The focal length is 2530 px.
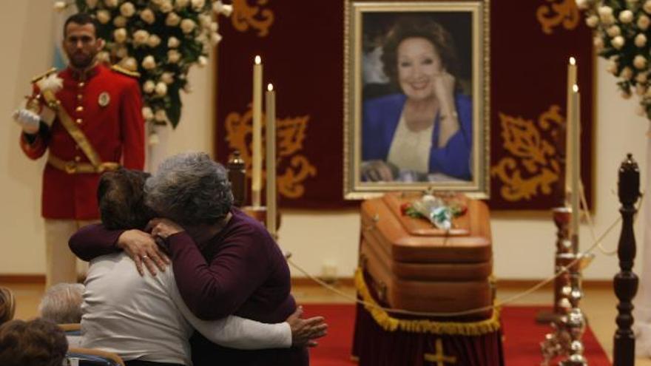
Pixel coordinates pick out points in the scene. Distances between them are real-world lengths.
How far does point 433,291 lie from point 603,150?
6.04 m

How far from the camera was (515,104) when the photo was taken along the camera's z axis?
1655cm

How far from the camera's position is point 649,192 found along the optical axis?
12.9 meters

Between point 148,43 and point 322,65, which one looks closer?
point 148,43

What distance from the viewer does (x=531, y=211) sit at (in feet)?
54.7

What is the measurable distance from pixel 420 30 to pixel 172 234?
968cm

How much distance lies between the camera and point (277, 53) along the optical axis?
16.6 meters

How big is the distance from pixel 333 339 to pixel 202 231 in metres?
6.43

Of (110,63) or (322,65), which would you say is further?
(322,65)

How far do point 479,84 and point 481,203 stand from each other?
148 inches

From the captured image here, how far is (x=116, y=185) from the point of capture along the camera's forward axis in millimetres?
7193

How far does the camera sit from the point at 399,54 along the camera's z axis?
16.6 meters

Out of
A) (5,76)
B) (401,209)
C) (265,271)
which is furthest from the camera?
(5,76)

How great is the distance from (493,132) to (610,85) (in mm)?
822

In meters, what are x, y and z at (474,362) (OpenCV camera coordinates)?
(0.62, 0.75, 10.57)

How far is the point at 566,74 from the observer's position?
1648 cm

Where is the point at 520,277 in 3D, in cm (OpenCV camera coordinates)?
(129, 63, 1672)

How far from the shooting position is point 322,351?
1292 centimetres

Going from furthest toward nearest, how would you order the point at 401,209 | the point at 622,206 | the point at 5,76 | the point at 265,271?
1. the point at 5,76
2. the point at 401,209
3. the point at 622,206
4. the point at 265,271

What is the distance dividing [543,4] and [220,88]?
2.19 metres

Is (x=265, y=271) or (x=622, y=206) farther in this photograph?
(x=622, y=206)

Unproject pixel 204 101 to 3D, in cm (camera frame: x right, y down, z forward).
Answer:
(-80, -54, 1678)

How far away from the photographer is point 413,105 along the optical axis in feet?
54.6
